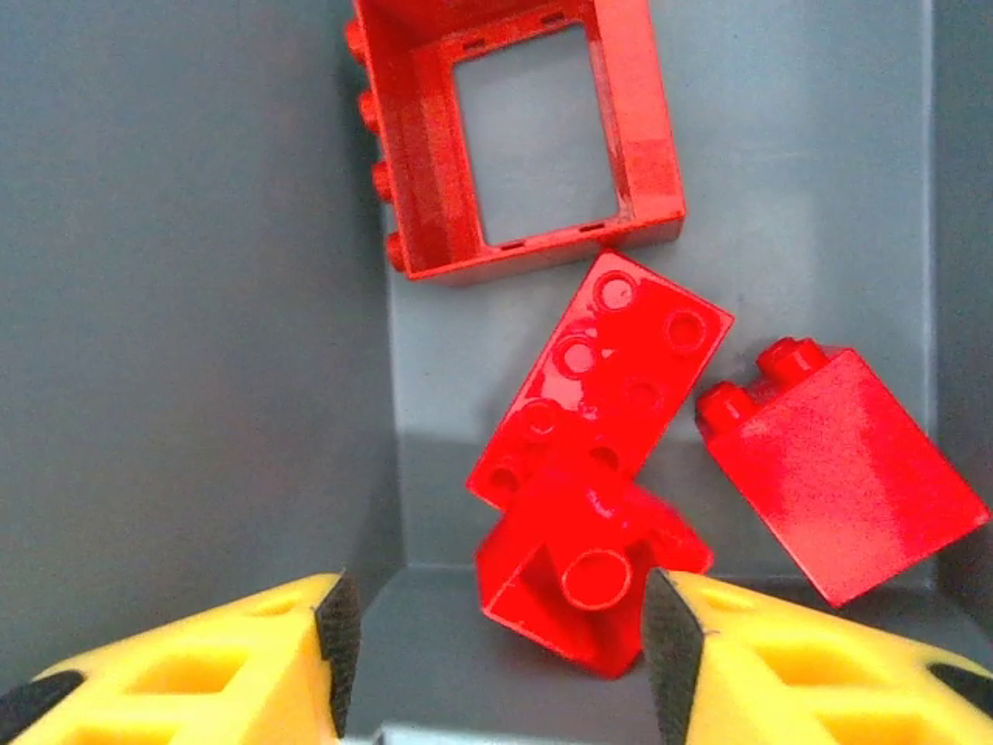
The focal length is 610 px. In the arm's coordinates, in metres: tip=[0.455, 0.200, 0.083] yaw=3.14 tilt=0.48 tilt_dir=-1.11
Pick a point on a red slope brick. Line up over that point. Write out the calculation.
Red slope brick: pixel (838, 466)
Spot straight below the gripper: (526, 555)
Gap right in the picture ≈ 0.056 m
Gap up in the picture ≈ 0.017 m
Picture right, in the arm's axes = (cos(yaw), sin(yaw)) = (cos(3.14), sin(3.14)) = (-1.000, 0.002)
Picture up, in the arm's axes = (-sin(yaw), cos(yaw)) = (-0.002, -1.000)
Move = gap right × picture right + gap up × picture up = 0.056 × (-1.000, 0.002) + 0.017 × (-0.002, -1.000) = (-0.056, -0.017) m
New position = tip + move = (0.455, 0.200) + (-0.056, -0.017) = (0.399, 0.183) m
Distance to move = √((-0.056)² + (-0.017)²) = 0.059 m
Lined up before the move (within 0.02 m)? 0.059 ≥ 0.02, so no
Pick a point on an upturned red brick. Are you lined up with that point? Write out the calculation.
Upturned red brick: pixel (590, 567)
Spot straight below the gripper: (526, 555)
Gap right in the picture ≈ 0.012 m
Gap up in the picture ≈ 0.000 m
Picture right, in the arm's axes = (cos(yaw), sin(yaw)) = (cos(3.14), sin(3.14)) = (-1.000, 0.002)
Picture up, in the arm's axes = (-sin(yaw), cos(yaw)) = (-0.002, -1.000)
Move = gap right × picture right + gap up × picture up = 0.012 × (-1.000, 0.002) + 0.000 × (-0.002, -1.000) = (-0.012, 0.000) m
New position = tip + move = (0.455, 0.200) + (-0.012, 0.000) = (0.443, 0.200) m
Distance to move = √((-0.012)² + 0.000²) = 0.012 m
Lined up (within 0.02 m)? 0.012 < 0.02, so yes
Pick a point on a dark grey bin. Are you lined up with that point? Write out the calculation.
Dark grey bin: pixel (186, 309)
Spot straight below the gripper: (526, 555)
Gap right in the picture ≈ -0.045 m
Gap up in the picture ≈ 0.046 m
Picture right, in the arm's axes = (cos(yaw), sin(yaw)) = (cos(3.14), sin(3.14)) = (-1.000, 0.002)
Picture up, in the arm's axes = (-sin(yaw), cos(yaw)) = (-0.002, -1.000)
Move = gap right × picture right + gap up × picture up = -0.045 × (-1.000, 0.002) + 0.046 × (-0.002, -1.000) = (0.045, -0.046) m
New position = tip + move = (0.455, 0.200) + (0.045, -0.046) = (0.500, 0.154) m
Distance to move = √(0.045² + (-0.046)²) = 0.064 m
Lined up (within 0.02 m)? 0.064 ≥ 0.02, so no
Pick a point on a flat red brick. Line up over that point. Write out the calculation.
Flat red brick: pixel (605, 381)
Spot straight below the gripper: (526, 555)
Gap right in the picture ≈ 0.014 m
Gap up in the picture ≈ 0.033 m
Picture right, in the arm's axes = (cos(yaw), sin(yaw)) = (cos(3.14), sin(3.14)) = (-1.000, 0.002)
Picture up, in the arm's axes = (-sin(yaw), cos(yaw)) = (-0.002, -1.000)
Move = gap right × picture right + gap up × picture up = 0.014 × (-1.000, 0.002) + 0.033 × (-0.002, -1.000) = (-0.014, -0.033) m
New position = tip + move = (0.455, 0.200) + (-0.014, -0.033) = (0.441, 0.167) m
Distance to move = √((-0.014)² + (-0.033)²) = 0.036 m
Lined up before the move (within 0.02 m)? 0.036 ≥ 0.02, so no
